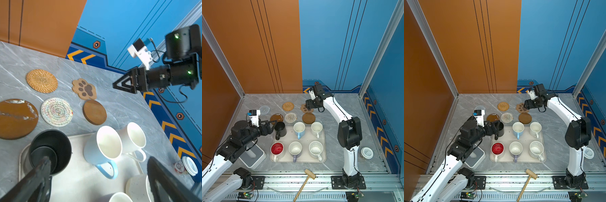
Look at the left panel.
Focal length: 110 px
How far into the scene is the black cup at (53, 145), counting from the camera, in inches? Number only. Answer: 11.5
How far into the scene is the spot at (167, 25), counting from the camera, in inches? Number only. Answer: 26.8
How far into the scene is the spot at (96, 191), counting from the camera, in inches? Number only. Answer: 12.6
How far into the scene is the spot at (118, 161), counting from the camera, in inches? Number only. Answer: 16.1
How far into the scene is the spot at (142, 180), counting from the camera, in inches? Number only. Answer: 12.8
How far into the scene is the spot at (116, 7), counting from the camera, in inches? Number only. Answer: 19.8
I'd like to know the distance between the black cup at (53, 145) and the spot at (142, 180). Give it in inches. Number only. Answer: 10.3
